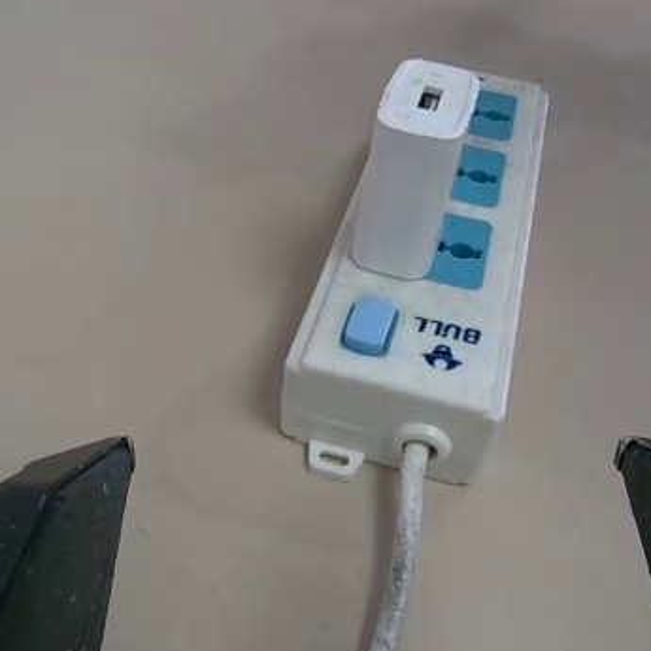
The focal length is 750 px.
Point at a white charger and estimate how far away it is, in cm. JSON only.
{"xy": [416, 165], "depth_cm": 18.0}
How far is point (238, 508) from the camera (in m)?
0.203
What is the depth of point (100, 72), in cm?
32.4
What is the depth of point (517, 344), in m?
0.245
